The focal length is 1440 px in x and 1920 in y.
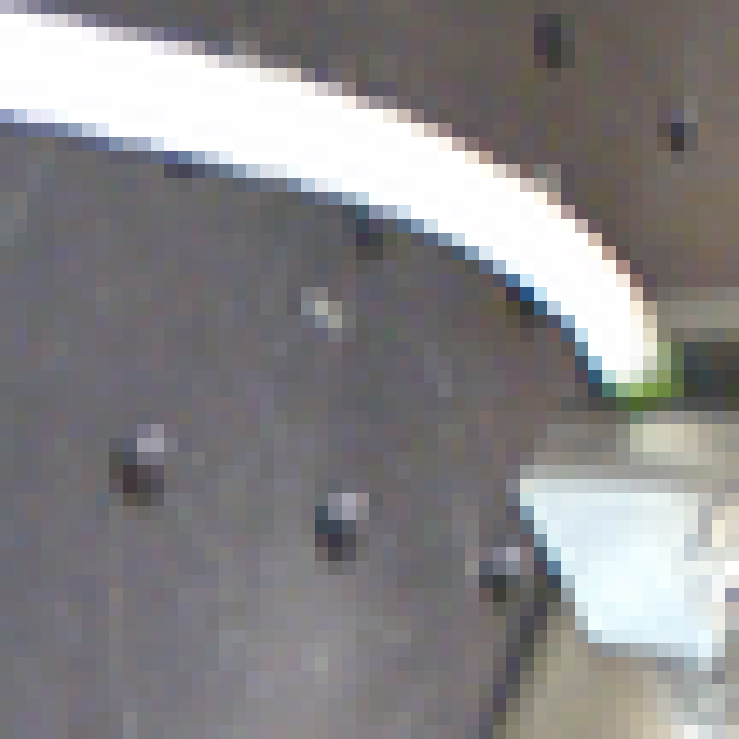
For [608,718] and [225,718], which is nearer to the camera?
[225,718]

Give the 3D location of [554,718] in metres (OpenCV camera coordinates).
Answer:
(0.022, 0.030, 0.164)

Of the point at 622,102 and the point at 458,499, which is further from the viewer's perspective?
the point at 622,102

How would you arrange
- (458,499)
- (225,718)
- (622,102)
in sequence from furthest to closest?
(622,102) → (458,499) → (225,718)

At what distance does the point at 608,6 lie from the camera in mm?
179

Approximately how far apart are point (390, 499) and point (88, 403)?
0.122 ft

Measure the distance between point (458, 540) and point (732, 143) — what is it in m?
0.07

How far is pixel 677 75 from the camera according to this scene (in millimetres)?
187

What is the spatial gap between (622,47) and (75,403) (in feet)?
0.28

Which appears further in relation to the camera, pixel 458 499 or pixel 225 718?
pixel 458 499

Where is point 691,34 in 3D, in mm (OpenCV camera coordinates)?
(44, -34, 190)

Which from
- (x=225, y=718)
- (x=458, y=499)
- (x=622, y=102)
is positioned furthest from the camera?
(x=622, y=102)

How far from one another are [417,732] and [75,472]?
0.154ft

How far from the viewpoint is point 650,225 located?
0.18 m

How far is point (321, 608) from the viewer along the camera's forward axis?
14.7 cm

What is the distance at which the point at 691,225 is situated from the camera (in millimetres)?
188

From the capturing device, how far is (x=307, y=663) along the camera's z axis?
14.5 centimetres

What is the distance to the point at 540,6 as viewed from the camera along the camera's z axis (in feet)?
0.56

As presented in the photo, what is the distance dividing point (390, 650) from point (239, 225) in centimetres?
3.8

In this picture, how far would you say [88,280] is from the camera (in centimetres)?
13.0

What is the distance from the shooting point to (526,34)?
0.554 ft

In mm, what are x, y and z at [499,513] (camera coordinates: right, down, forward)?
(15, 12, 163)
